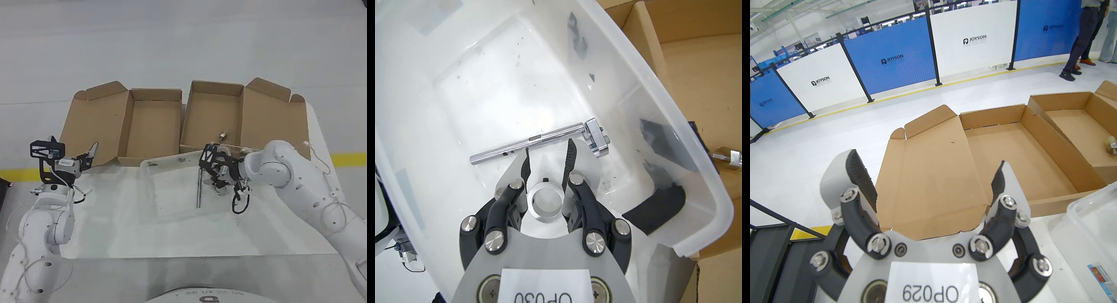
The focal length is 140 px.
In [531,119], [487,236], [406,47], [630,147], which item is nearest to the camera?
[487,236]

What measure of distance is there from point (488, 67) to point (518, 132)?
103 millimetres

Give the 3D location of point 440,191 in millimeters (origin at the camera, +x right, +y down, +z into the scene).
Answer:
(-174, 70, 209)

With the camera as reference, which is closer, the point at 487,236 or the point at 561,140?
the point at 487,236

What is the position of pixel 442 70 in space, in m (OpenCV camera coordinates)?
(-0.168, -0.117, 0.204)

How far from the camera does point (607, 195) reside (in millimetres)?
170

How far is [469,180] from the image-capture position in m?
0.200

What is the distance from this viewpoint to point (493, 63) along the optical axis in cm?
19.0

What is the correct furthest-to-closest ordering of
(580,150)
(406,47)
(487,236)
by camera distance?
1. (406,47)
2. (580,150)
3. (487,236)

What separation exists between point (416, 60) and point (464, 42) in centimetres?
9.5

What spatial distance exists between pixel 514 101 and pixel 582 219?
0.167 m

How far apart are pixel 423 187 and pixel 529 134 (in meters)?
0.198

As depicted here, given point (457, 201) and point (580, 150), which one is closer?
point (580, 150)

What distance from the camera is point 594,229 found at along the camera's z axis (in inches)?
2.47

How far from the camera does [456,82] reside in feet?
0.658

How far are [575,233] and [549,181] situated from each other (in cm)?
12.0

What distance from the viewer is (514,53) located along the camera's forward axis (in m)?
0.185

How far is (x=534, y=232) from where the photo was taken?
0.185 m

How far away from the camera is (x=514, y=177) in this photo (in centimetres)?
9.6

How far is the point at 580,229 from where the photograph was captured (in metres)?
0.064

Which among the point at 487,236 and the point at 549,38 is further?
the point at 549,38

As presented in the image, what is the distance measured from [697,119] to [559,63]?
0.596 feet

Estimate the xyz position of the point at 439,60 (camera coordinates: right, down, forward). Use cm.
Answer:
(-17.7, -13.4, 20.5)
